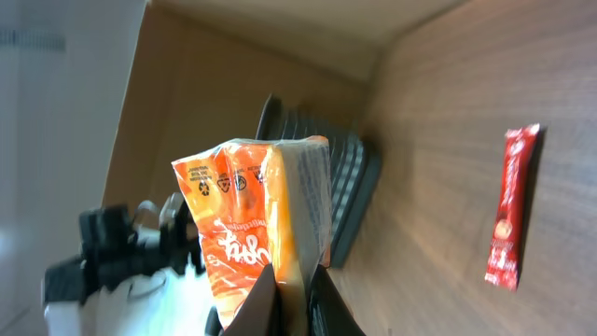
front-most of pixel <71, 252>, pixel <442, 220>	pixel <442, 220>
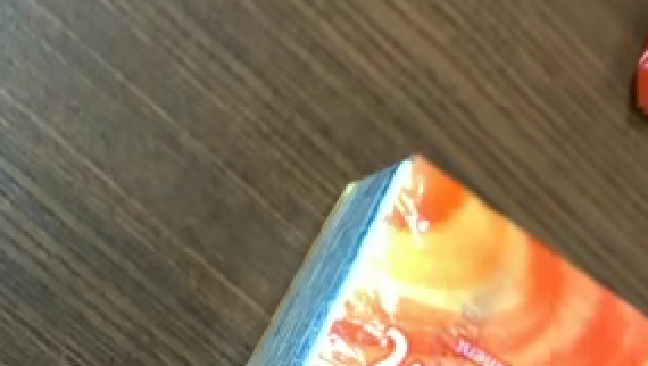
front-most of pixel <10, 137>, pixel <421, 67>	pixel <10, 137>
